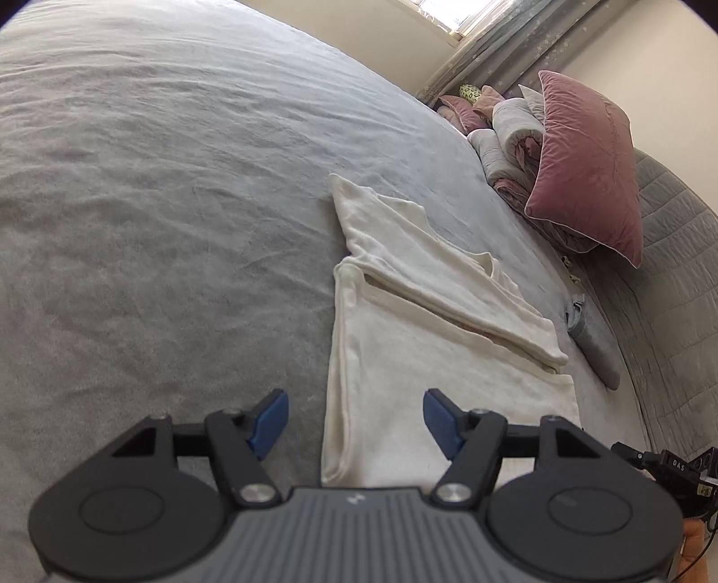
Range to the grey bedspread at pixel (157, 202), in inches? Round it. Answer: 7 inches
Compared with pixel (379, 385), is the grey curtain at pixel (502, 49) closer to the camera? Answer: nope
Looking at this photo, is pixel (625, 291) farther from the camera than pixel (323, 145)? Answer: yep
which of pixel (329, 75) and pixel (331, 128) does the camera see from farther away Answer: pixel (329, 75)
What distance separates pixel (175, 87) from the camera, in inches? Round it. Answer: 11 inches
